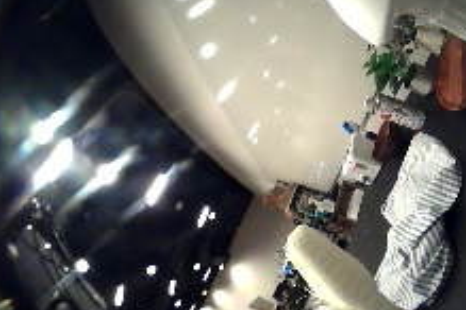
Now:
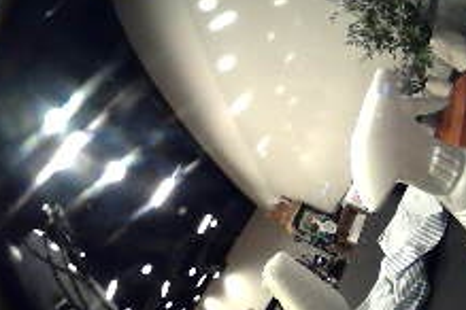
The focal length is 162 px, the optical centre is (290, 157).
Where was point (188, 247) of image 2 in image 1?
[189, 242]
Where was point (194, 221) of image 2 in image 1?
[193, 215]
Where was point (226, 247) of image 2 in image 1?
[227, 238]
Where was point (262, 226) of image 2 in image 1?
[261, 212]
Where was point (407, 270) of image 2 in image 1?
[424, 236]
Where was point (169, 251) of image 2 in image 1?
[170, 248]
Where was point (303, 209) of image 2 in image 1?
[299, 191]
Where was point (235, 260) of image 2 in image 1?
[237, 250]
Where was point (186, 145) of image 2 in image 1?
[175, 139]
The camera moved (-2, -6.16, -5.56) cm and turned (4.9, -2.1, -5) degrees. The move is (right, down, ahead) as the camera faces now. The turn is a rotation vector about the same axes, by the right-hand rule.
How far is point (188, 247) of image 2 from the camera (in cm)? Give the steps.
Match in image 1: (189, 242)
Lens distortion: too large to triangulate
Depth by eye ~ 348.9 cm
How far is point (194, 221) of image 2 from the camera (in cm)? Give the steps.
Match in image 1: (193, 215)
Lens distortion: too large to triangulate
Depth by eye ~ 360.7 cm
